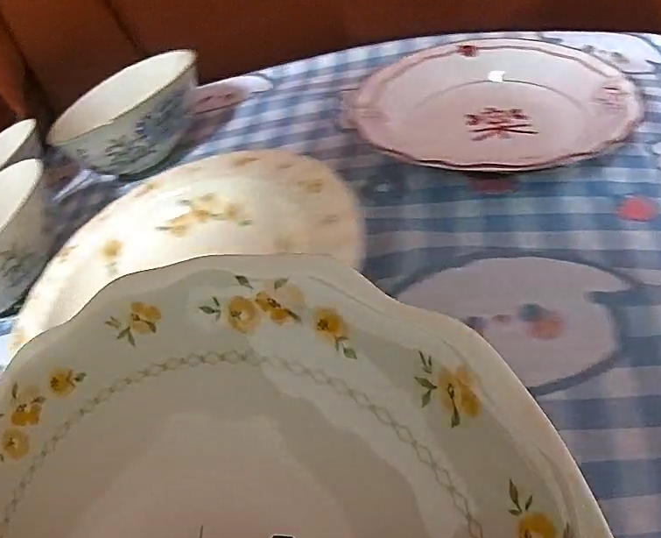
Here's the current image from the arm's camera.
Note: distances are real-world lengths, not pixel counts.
The spot at <113, 329> lies at a distance from the spot at <561, 11> of about 0.448 metres.
Measured from the camera, the spot at <278, 461> is 0.131 metres away.
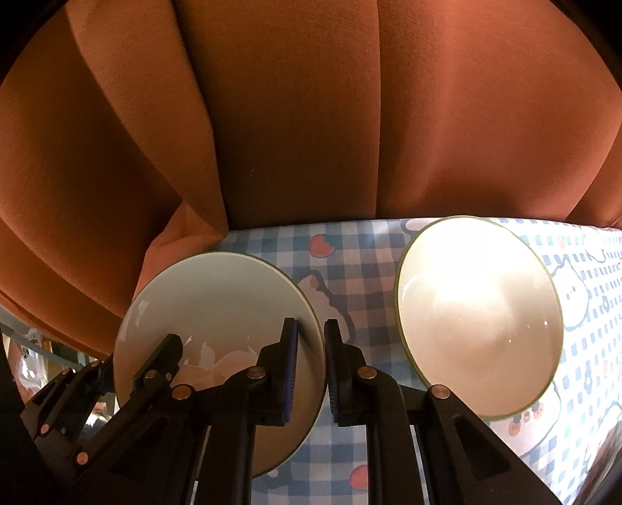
The spot at <215, 351> lies at a distance from the spot at <478, 287> of about 0.186 metres.
Measured from the camera, the spot at <345, 127> is 0.127 metres away.
